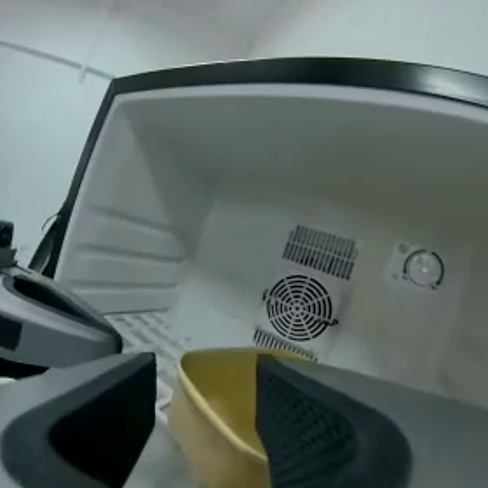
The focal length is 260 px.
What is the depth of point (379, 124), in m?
0.131
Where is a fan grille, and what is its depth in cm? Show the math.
Pixel: (300, 305)
Edges: (275, 284), (323, 332)
Span in the image = sqrt((323 - 275)**2 + (332 - 284)**2) = 68 px
Physical span ~ 8.3 cm
Distance from the camera = focal length * physical span / span in the image = 260 * 8.3 / 68 = 31.7 cm
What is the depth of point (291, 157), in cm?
23.1
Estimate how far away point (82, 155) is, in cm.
25.1
